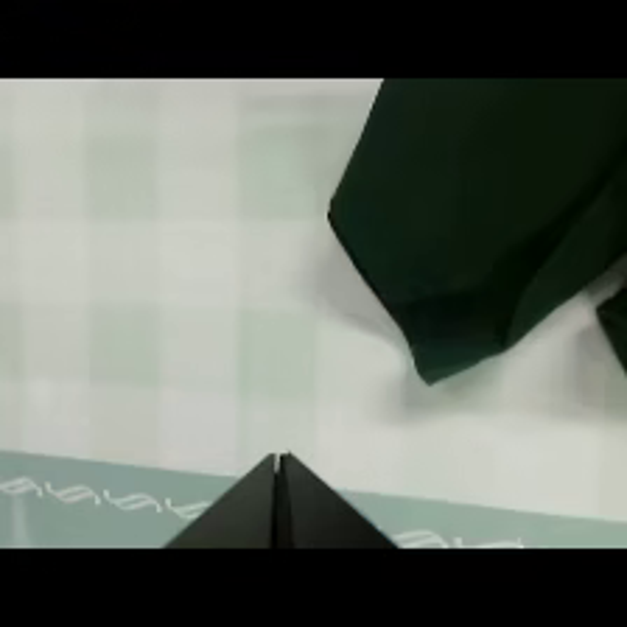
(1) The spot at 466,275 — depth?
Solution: 27.4 cm
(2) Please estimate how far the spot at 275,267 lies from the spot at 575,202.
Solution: 12.9 cm
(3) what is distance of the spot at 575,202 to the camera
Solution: 25.8 cm
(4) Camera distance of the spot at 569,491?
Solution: 27.5 cm
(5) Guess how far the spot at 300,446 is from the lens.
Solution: 31.0 cm
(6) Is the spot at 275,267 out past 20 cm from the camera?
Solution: yes
